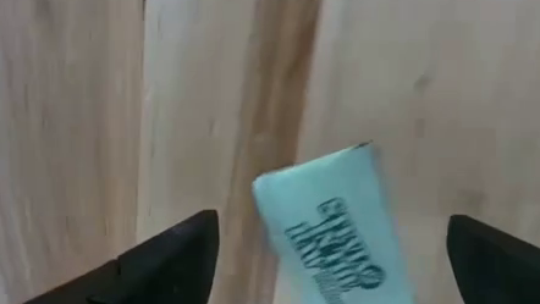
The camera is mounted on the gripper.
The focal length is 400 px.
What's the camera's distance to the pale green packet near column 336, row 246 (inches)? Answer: 5.2
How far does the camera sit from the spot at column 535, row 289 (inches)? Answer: 2.7
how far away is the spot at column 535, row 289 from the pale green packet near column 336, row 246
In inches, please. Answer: 2.8
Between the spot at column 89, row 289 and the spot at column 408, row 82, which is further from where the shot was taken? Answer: spot at column 408, row 82
